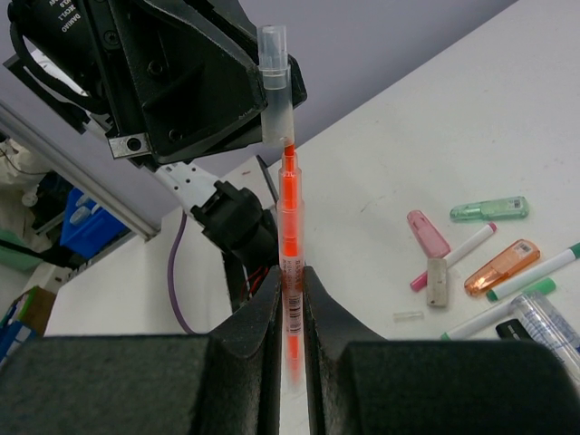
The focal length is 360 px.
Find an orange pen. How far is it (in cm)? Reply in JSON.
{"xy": [290, 227], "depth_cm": 12.6}
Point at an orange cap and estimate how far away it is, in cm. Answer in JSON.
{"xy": [501, 267], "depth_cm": 37.8}
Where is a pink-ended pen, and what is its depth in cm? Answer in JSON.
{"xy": [453, 256], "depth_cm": 41.8}
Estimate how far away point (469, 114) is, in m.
0.559
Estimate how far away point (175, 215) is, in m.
0.807
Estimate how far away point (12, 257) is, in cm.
247.7
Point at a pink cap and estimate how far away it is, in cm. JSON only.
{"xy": [427, 233], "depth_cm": 45.0}
